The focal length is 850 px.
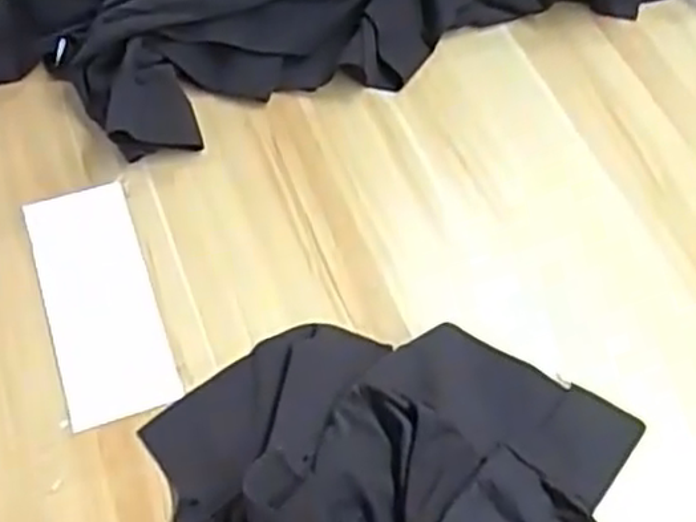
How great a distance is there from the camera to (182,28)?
68.0cm

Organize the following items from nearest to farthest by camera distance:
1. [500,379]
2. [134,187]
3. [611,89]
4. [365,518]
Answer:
[365,518] → [500,379] → [134,187] → [611,89]

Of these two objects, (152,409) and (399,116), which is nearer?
(152,409)

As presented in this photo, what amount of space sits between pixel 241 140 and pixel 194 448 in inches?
10.02

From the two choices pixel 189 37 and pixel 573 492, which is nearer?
pixel 573 492

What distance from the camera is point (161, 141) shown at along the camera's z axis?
2.190 ft

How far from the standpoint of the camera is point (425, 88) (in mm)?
726

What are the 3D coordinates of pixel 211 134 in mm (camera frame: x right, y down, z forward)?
(-110, -102, 677)

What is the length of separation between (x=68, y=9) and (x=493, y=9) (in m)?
0.369

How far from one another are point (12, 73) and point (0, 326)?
0.216m

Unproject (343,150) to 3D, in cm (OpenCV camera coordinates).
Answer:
(-0.4, -9.1, 69.6)

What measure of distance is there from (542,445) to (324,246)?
0.746ft

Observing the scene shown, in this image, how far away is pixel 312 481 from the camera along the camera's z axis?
0.532m

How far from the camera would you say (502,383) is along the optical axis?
0.590 meters

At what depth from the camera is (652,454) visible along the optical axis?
2.249 feet

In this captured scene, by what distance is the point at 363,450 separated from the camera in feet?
1.793

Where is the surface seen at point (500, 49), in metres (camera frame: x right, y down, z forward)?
(0.132, -0.184, 0.740)

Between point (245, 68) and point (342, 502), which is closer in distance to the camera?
point (342, 502)

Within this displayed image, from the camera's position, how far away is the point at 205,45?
0.690 m

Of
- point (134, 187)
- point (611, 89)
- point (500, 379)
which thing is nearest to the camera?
point (500, 379)

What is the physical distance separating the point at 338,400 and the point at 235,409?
70mm

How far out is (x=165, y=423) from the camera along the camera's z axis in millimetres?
571

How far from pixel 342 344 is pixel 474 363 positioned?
92 mm
